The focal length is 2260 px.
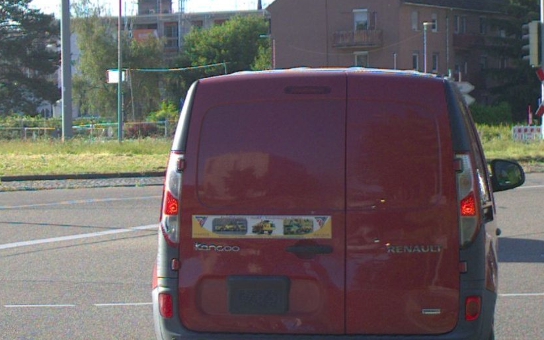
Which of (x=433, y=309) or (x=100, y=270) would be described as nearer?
(x=433, y=309)

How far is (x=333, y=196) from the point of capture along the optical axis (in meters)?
10.9

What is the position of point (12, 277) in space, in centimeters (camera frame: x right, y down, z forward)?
(-232, 95, 2021)

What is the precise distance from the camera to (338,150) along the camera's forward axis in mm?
10865

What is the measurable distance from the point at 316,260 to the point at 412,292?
1.59ft

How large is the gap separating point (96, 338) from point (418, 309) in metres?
4.81

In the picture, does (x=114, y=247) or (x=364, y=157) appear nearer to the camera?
(x=364, y=157)

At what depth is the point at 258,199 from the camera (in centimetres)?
1094

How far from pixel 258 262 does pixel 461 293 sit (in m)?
0.98

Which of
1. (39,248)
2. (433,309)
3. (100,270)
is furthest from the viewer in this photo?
(39,248)

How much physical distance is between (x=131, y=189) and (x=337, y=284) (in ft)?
88.5

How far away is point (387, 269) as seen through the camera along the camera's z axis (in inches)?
426

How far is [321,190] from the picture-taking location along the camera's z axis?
35.7ft

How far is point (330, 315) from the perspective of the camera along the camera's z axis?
1083cm

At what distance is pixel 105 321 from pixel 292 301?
563cm

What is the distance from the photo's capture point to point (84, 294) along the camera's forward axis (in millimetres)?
18728

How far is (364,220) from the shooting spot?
35.6 ft

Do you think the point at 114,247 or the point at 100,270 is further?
the point at 114,247

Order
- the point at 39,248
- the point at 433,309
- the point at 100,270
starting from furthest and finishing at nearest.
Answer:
the point at 39,248 > the point at 100,270 > the point at 433,309

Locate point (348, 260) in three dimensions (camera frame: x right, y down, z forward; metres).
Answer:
(0.36, 0.43, 10.81)

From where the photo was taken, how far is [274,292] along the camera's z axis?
1095cm

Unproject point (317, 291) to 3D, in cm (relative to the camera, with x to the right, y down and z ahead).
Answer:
(22, 58, 1088)

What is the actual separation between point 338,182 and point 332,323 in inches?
26.3
